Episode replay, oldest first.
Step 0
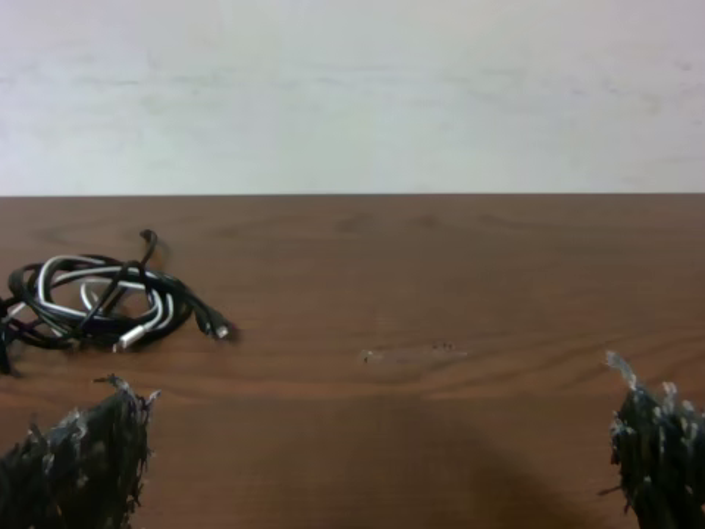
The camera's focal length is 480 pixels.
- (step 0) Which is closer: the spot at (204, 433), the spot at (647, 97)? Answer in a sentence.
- It looks like the spot at (204, 433) is nearer.
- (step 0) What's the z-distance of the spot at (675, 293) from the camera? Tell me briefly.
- Somewhere near 0.429 m.
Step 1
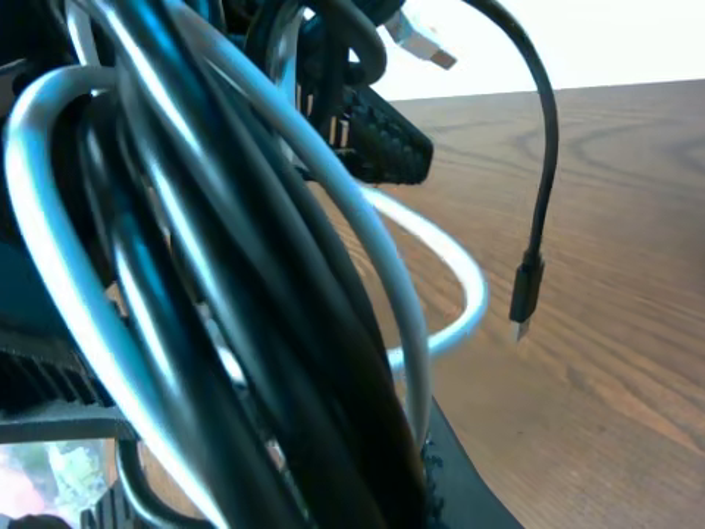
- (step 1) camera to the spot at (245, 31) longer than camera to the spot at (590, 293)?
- no
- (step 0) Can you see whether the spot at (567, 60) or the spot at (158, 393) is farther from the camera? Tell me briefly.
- Farther: the spot at (567, 60)
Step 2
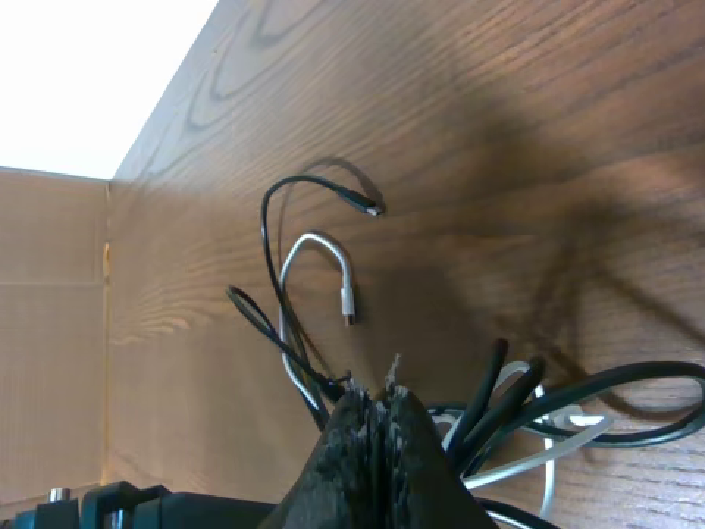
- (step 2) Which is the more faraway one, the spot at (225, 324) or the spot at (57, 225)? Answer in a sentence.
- That's the spot at (57, 225).
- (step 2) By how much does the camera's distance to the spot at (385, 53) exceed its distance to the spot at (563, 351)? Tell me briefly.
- Roughly 0.099 m farther from the camera.
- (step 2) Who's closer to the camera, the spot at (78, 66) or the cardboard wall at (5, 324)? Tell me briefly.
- The spot at (78, 66), it seems.
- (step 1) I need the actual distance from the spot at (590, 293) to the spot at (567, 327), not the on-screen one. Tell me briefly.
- Roughly 0.036 m in a straight line.
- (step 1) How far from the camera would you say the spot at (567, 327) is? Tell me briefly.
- Around 0.385 m.
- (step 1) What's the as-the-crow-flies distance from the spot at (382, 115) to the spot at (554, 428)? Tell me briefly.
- Approximately 0.289 m.
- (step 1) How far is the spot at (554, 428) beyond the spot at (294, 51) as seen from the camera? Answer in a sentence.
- The spot at (554, 428) sits 0.201 m further back.
